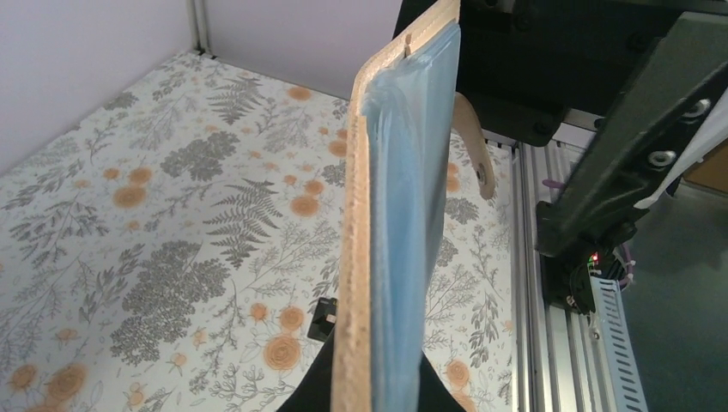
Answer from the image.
Euclidean distance pixel (172, 33) to pixel (40, 154) (cm): 34.2
measured depth of pixel (682, 247) (cm): 63.2
estimated 3D distance, pixel (278, 296) to pixel (682, 247) (cm): 67.5
nearer the camera, pixel (280, 19) or pixel (40, 154): pixel (40, 154)
further back: pixel (172, 33) or pixel (278, 296): pixel (172, 33)
measured depth of pixel (313, 294) (cm): 45.9
distance between pixel (488, 48) and pixel (280, 19) (cm): 69.5
